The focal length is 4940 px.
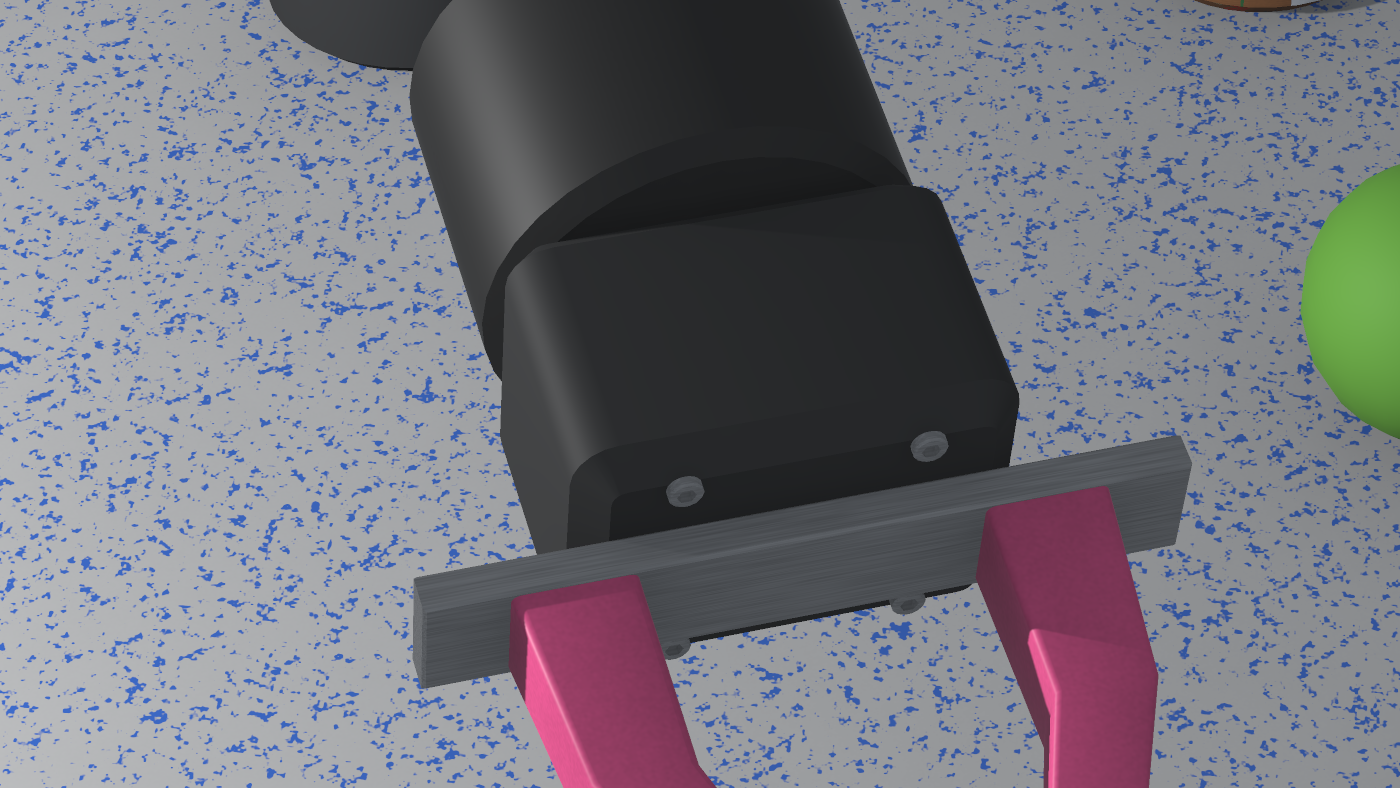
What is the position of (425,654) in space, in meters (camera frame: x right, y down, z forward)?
(-0.037, 0.035, 0.658)

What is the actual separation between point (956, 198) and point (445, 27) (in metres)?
0.391

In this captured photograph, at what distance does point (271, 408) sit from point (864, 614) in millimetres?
138

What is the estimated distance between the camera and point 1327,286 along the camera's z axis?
3.289 ft

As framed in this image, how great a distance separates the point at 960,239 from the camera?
1076 millimetres

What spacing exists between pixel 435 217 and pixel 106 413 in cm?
9.2

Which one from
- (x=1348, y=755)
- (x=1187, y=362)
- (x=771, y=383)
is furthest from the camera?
(x=1187, y=362)

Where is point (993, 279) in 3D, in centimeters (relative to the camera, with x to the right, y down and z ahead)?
(6.3, -2.5, 106.6)

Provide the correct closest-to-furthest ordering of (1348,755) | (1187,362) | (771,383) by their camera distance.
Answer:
(771,383) < (1348,755) < (1187,362)

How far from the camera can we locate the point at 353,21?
43.68 inches

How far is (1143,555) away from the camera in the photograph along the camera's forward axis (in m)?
1.002

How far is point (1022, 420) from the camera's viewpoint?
1033mm

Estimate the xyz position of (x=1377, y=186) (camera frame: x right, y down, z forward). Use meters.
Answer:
(0.138, -0.042, 1.007)

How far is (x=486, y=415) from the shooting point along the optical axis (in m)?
1.035

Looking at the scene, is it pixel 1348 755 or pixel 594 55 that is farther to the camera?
pixel 1348 755

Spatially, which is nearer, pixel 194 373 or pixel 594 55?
pixel 594 55

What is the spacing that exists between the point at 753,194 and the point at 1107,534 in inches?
2.71

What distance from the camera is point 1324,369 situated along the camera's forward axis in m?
1.011

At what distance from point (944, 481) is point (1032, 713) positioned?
0.034m

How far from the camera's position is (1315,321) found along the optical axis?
1.007 m

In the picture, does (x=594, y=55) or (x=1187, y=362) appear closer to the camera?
(x=594, y=55)

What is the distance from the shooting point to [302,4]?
1.116 meters

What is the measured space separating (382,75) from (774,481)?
0.475 m
